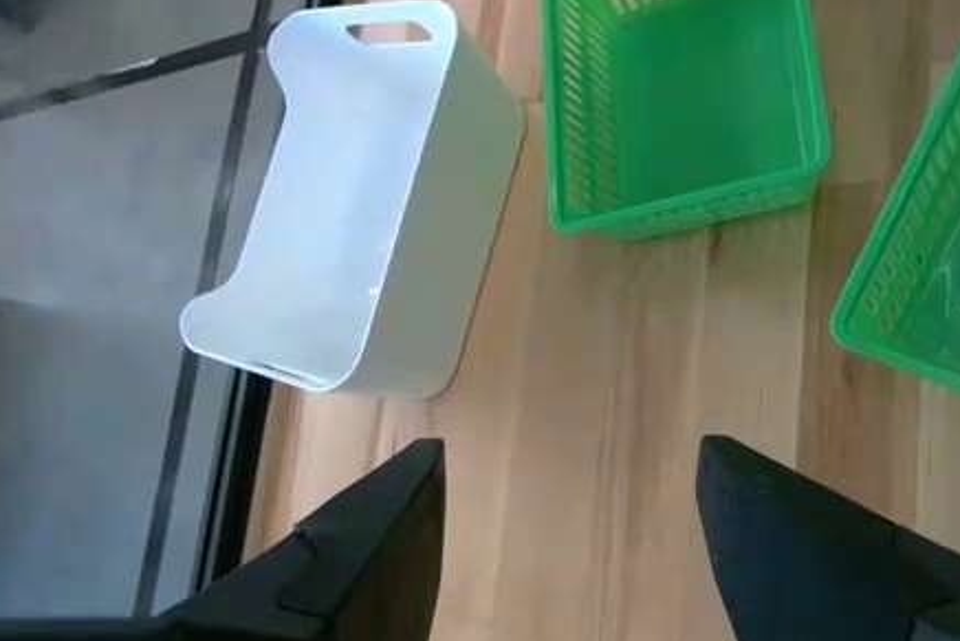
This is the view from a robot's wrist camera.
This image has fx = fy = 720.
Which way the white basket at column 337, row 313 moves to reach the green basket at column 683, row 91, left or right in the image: right.
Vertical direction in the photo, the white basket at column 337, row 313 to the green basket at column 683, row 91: up.
